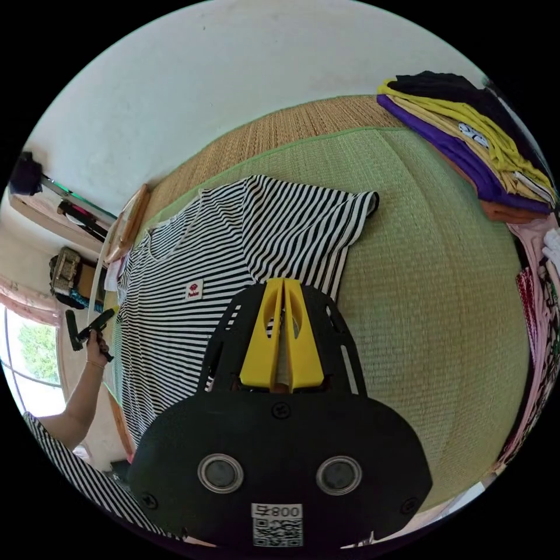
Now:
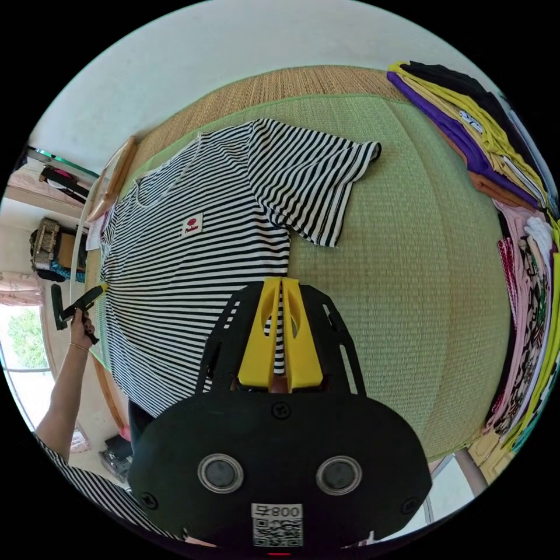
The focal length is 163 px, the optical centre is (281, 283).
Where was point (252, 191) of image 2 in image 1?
[246, 262]
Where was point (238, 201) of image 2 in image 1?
[234, 271]
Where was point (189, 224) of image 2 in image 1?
[191, 288]
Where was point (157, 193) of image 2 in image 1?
[166, 249]
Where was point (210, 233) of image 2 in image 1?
[210, 301]
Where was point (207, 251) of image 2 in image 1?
[208, 319]
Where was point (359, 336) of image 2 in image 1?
hidden
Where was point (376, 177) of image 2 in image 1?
[375, 235]
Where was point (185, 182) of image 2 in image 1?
[188, 243]
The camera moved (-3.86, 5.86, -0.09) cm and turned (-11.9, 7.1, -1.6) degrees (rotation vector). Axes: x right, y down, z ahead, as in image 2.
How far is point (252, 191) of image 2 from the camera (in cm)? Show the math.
In image 1: (246, 262)
Lens distortion: too large to triangulate
Depth by eye ~ 23.5 cm
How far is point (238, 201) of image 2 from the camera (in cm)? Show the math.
In image 1: (234, 271)
Lens distortion: too large to triangulate
Depth by eye ~ 24.5 cm
